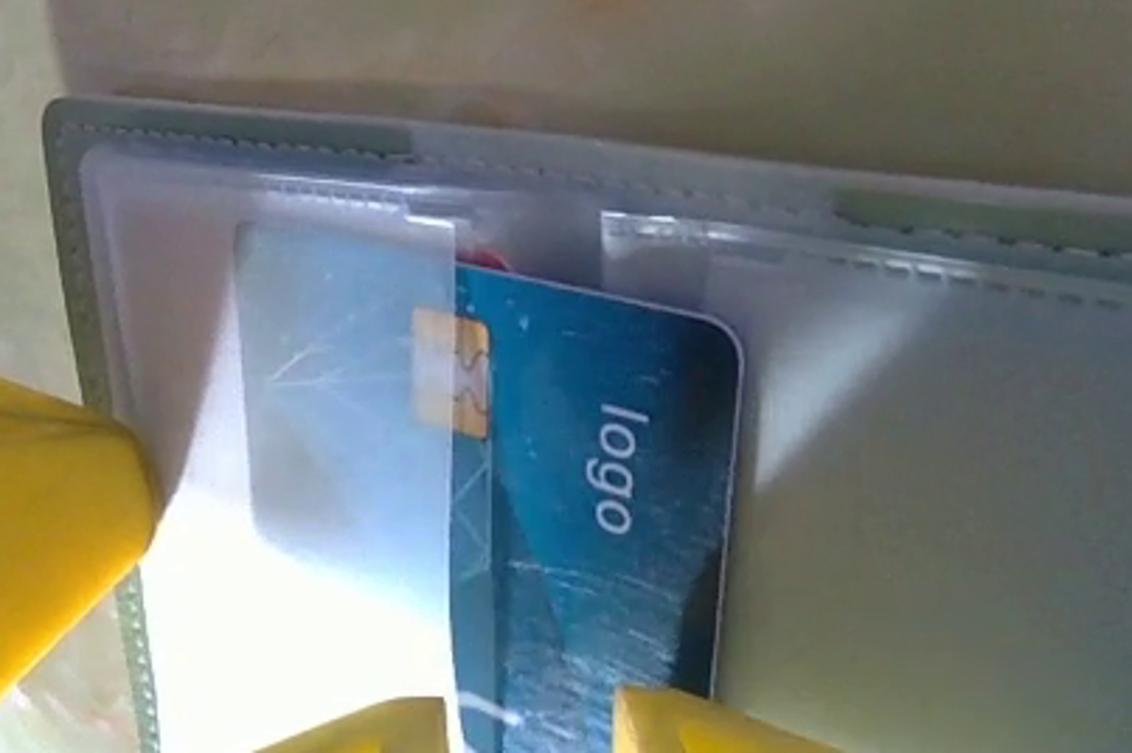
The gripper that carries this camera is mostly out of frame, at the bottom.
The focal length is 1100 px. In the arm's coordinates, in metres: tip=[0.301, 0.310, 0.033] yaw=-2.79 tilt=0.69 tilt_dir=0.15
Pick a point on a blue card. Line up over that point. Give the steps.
Blue card: at (616, 456)
Where the gripper would land: (591, 693)
Gap right in the image ≈ 0.003 m
Gap up in the image ≈ 0.025 m
Image right, in the arm's axes = (cos(yaw), sin(yaw)) = (cos(-2.79), sin(-2.79)) = (-0.939, -0.344)
Image up, in the arm's axes = (-sin(yaw), cos(yaw)) = (0.344, -0.939)
Move = gap right × image right + gap up × image up = 0.003 × (-0.939, -0.344) + 0.025 × (0.344, -0.939) = (0.006, -0.025) m
Target = tip + move = (0.301, 0.310) + (0.006, -0.025) = (0.307, 0.285) m
Length of the move = √(0.006² + (-0.025)²) = 0.026 m
Lined up already (within 0.02 m)? 0.026 ≥ 0.02, so no
